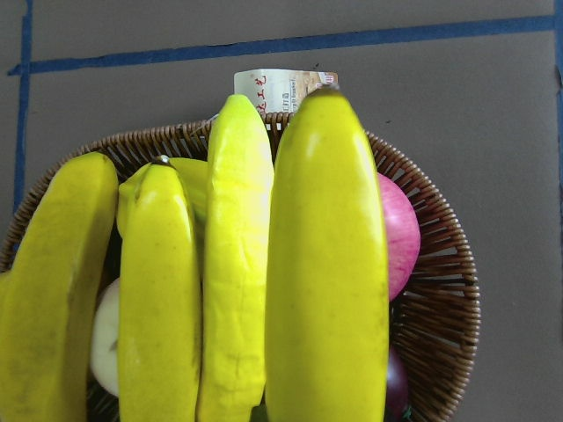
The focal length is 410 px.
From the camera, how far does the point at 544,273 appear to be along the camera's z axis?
0.881ft

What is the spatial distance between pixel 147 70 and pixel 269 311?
11.79 inches

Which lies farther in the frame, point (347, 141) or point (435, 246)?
point (435, 246)

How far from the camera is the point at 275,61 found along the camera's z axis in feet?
1.05

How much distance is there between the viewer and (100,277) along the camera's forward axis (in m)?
0.14

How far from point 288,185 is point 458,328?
0.599 ft

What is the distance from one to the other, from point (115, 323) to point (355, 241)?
0.279 feet

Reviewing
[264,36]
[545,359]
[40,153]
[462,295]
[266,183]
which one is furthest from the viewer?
[40,153]

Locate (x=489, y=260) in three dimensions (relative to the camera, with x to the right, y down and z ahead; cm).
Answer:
(14.1, 3.5, 27.6)

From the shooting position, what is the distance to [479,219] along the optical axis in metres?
0.28

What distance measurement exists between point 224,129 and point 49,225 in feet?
0.21

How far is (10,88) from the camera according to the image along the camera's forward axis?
1.237 feet

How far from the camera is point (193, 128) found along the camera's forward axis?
281 mm

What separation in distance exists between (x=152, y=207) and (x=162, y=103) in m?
0.24

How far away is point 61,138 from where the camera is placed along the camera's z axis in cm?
36.1

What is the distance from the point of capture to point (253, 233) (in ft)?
0.42

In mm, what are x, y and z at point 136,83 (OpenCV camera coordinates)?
(-124, -107, 347)

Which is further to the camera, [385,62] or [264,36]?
[264,36]

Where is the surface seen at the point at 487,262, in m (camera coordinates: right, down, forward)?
(0.140, 0.036, 0.277)

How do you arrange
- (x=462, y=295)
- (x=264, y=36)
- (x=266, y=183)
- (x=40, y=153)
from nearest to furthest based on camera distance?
1. (x=266, y=183)
2. (x=462, y=295)
3. (x=264, y=36)
4. (x=40, y=153)

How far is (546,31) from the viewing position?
27.7cm

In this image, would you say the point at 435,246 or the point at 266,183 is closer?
the point at 266,183
